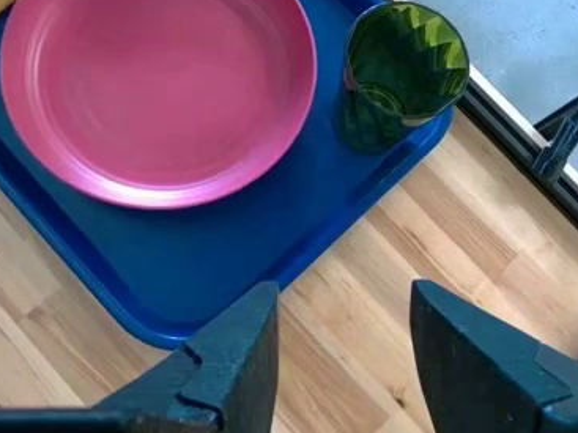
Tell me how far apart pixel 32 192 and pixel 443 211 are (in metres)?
0.35

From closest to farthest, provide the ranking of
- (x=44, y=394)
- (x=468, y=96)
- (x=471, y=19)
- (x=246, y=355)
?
(x=246, y=355) → (x=44, y=394) → (x=468, y=96) → (x=471, y=19)

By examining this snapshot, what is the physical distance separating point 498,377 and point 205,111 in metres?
0.40

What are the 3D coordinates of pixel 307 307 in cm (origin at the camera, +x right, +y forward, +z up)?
(1.6, 42.8, -7.6)

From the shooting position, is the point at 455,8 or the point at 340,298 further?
the point at 455,8

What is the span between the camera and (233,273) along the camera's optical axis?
426mm

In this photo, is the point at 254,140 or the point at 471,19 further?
the point at 471,19

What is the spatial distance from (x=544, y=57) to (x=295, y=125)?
1.37 m

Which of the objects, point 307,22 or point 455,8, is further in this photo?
point 455,8

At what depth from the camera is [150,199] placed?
1.310 feet

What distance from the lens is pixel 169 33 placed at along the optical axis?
17.77 inches

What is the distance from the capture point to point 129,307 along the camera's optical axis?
0.40 m

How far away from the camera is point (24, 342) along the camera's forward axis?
15.80 inches

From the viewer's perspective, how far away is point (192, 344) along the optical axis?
2.93 inches

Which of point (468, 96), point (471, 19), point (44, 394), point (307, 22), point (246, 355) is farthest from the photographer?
point (471, 19)

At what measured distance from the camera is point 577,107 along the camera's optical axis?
45.6cm

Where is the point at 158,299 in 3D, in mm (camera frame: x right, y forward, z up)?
(-105, 415, -67)

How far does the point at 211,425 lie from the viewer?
0.05 meters

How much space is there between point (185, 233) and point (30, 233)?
4.86 inches

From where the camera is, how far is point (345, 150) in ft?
1.49

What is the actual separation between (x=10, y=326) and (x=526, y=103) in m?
1.44

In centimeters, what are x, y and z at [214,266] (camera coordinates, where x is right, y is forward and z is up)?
(-6.1, 42.5, -4.2)

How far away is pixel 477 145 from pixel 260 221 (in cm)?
21.5
